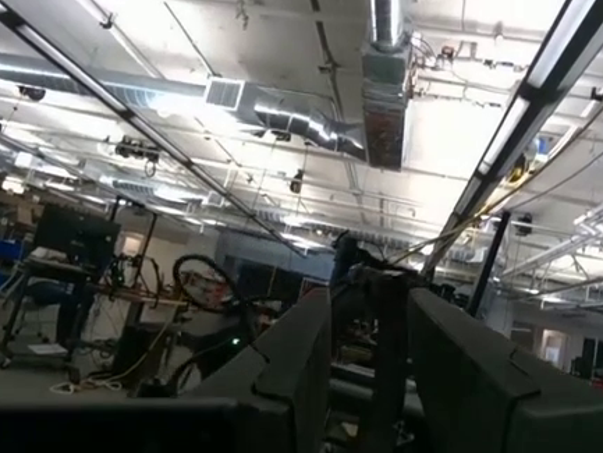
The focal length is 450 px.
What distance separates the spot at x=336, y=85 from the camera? 3.56 metres
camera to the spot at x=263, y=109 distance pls 3.59 metres
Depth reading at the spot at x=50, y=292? 4.36 metres
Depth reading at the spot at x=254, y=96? 3.61 metres
